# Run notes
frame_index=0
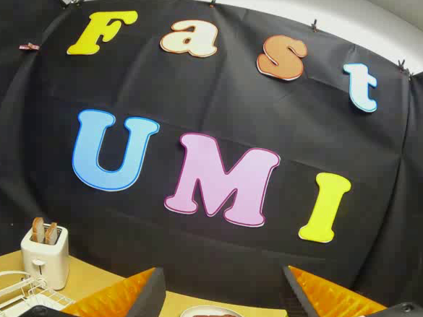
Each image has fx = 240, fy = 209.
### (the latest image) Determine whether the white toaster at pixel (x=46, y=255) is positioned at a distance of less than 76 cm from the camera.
yep

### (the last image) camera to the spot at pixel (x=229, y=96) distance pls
82 cm

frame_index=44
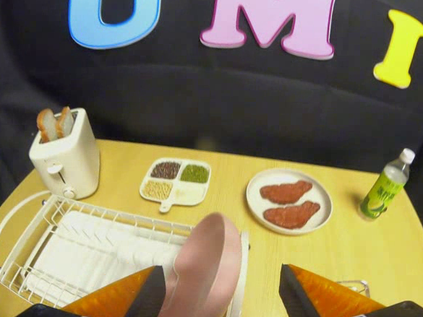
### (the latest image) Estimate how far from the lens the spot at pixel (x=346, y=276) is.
34 cm

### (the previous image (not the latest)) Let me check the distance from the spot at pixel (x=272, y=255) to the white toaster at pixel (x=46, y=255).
73 cm

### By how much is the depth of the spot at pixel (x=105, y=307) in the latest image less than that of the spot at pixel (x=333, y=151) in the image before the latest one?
72 cm

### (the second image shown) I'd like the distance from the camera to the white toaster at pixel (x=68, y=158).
42 cm

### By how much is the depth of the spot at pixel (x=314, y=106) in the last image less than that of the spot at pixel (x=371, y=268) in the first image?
12 cm

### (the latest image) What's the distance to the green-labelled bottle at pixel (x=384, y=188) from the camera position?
40 cm

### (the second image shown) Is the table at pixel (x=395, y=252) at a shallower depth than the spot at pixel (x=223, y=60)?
yep

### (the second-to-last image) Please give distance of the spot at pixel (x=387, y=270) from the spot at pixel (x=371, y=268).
8 cm

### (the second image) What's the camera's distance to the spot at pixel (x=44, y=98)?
66 cm

